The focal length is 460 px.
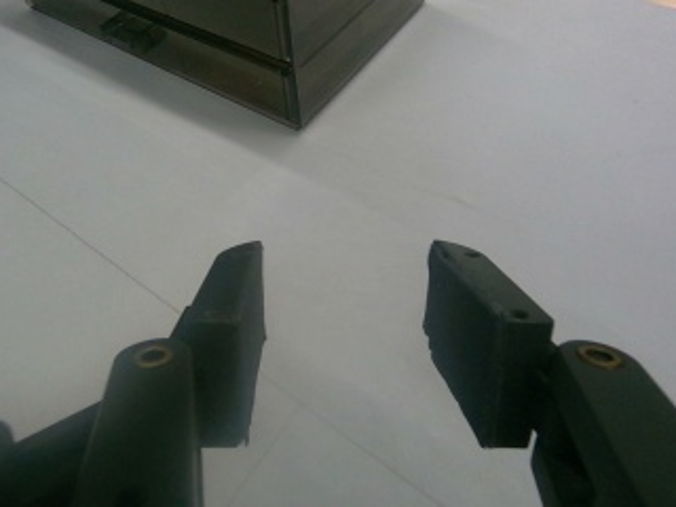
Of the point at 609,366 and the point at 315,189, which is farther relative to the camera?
the point at 315,189

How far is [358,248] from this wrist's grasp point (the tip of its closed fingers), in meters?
0.081

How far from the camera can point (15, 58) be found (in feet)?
0.880

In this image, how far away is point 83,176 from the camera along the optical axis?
217 millimetres

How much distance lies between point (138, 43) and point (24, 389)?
19.2 cm

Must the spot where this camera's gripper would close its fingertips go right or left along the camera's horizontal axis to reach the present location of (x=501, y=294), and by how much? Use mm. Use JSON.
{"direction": "right", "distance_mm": 27}

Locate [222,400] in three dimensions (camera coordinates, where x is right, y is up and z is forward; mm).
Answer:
(-19, -25, 76)

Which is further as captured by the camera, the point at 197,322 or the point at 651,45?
the point at 651,45

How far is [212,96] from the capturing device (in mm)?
245

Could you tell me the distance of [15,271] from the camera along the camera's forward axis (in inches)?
7.46

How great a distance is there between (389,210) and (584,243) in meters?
0.079

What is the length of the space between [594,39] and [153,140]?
0.803ft

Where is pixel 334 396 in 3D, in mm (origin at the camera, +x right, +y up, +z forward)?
(-1, -50, 162)

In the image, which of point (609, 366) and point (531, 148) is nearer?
point (609, 366)

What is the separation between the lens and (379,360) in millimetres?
169

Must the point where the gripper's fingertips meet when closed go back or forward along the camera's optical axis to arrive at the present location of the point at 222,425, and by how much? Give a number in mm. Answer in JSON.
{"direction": "back", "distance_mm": 36}

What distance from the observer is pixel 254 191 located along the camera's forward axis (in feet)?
0.689

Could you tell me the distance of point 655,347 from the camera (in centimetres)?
17.0

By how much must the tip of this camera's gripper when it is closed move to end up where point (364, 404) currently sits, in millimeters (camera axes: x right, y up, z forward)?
(8, -46, 48)

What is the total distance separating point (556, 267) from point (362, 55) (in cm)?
14.4

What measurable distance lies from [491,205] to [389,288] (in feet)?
0.199

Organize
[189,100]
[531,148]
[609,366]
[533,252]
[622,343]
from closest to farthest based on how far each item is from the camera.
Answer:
[609,366] → [622,343] → [533,252] → [531,148] → [189,100]

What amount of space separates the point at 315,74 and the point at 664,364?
180mm

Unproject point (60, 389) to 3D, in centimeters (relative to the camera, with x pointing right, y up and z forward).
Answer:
(-10.3, -5.1, 16.3)

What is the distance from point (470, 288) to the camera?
0.084m

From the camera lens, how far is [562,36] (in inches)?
10.34

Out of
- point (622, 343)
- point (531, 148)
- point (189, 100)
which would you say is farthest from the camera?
point (189, 100)
